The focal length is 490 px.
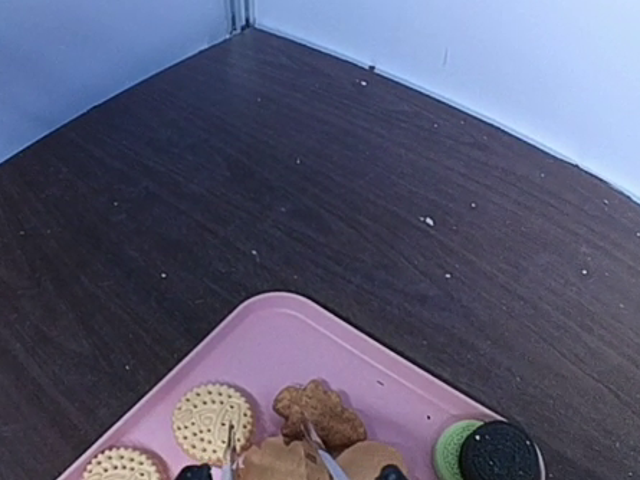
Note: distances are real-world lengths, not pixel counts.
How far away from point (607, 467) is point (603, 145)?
0.33 m

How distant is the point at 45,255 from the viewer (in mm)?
342

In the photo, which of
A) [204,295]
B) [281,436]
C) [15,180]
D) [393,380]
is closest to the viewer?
[281,436]

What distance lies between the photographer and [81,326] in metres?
0.30

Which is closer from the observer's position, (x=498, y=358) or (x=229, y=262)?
(x=498, y=358)

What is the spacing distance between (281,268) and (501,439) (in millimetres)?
190

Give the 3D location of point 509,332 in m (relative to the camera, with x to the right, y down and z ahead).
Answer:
(0.134, 0.065, 0.322)

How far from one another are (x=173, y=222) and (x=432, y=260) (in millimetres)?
203

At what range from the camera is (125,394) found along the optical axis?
276mm

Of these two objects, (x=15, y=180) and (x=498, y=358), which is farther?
(x=15, y=180)

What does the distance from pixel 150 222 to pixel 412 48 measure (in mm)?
359

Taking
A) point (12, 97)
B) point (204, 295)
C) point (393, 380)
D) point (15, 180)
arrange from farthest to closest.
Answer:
point (12, 97) > point (15, 180) > point (204, 295) > point (393, 380)

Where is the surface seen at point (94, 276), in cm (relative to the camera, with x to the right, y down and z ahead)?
(-16.6, 2.8, 33.3)

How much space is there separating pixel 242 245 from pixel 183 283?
2.16 inches

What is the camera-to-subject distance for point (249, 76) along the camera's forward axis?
1.735 ft

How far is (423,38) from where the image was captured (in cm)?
51.6

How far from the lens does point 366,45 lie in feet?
1.87

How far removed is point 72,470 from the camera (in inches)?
8.91

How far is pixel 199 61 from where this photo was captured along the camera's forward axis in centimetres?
55.2

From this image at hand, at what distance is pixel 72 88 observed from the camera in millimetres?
492

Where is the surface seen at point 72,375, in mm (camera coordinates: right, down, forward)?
(-158, 89, 279)

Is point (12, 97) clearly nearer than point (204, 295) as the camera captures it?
No

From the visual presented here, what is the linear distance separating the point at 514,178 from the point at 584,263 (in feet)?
0.35
